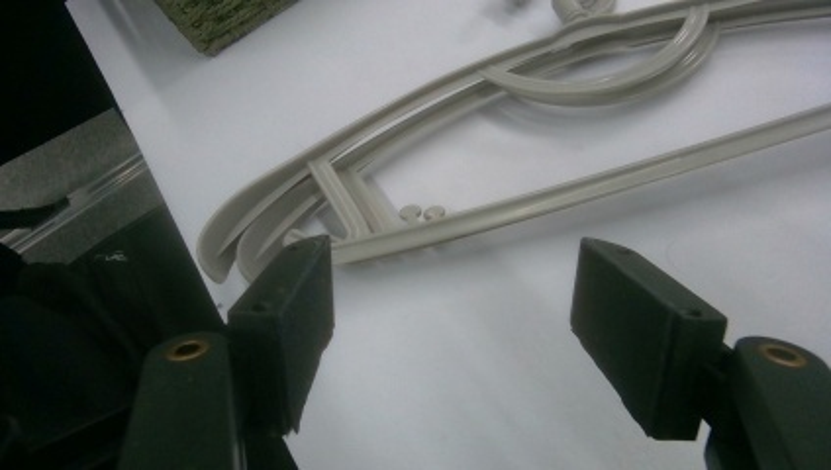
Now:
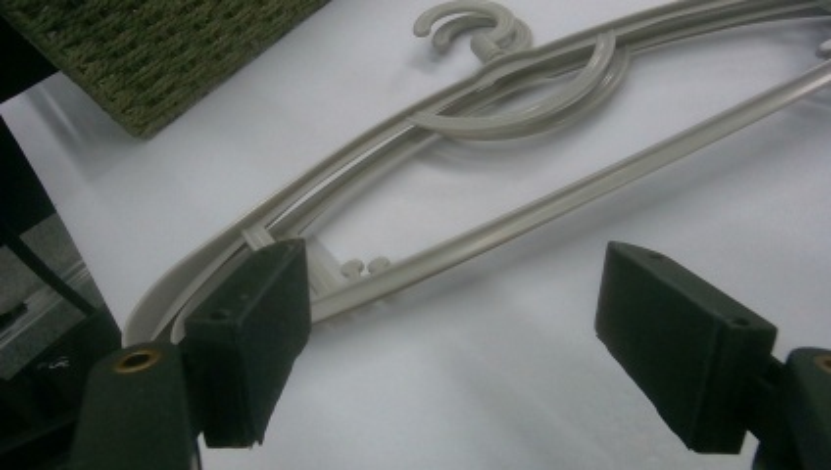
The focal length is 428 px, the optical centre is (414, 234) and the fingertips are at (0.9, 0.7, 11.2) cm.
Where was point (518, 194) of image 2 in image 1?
[577, 163]
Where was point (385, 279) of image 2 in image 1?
[437, 228]
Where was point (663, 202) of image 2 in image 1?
[720, 192]
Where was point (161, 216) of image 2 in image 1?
[224, 136]
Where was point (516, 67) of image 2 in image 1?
[596, 32]
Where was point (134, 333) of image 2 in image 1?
[201, 254]
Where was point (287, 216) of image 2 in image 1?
[349, 153]
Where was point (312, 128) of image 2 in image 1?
[377, 67]
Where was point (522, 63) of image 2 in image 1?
[603, 29]
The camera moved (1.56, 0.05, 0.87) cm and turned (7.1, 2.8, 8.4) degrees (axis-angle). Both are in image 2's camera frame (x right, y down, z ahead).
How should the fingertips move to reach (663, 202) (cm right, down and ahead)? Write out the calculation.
Same point in image 1: (720, 192)
Lens distortion: small, but there's too little parallax to triangulate reliably
Estimated depth ≈ 18.9 cm
Right of the camera = (x − centre x) × depth ÷ focal length = (663 − 414) × 18.9 ÷ 428 = 11.0 cm
Down from the camera = (y − centre y) × depth ÷ focal length = (202 − 234) × 18.9 ÷ 428 = -1.4 cm
Offset = (right, down, depth) − fingertips = (11.0, -1.4, 18.9) − (0.9, 0.7, 11.2) = (10.1, -2.1, 7.7) cm
Between the fingers? no
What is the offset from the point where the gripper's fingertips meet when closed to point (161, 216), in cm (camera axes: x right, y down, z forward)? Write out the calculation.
Same point in image 1: (224, 136)
Lens distortion: small
Corrected for the turn = (224, 136) rotated by (-7.1, -2.8, -8.4) degrees = (193, 219)
Shift in x = 193 − 161 = 32 px
Pixels from centre = 193 − 414 = -221 px
Depth = (focal length × move right − pixels from centre × move ahead) ÷ shift = (428 × 1.56 − (-221) × 0.87) ÷ 32 = (667.68 − (-192.27)) ÷ 32 = 859.95 ÷ 32 = 26.9 cm
Right of the camera ≈ -16.1 cm
Down from the camera ≈ -1.2 cm
Offset = (right, down, depth) − fingertips = (-16.1, -1.2, 26.9) − (0.9, 0.7, 11.2) = (-17.0, -1.9, 15.7) cm
Between the fingers? no
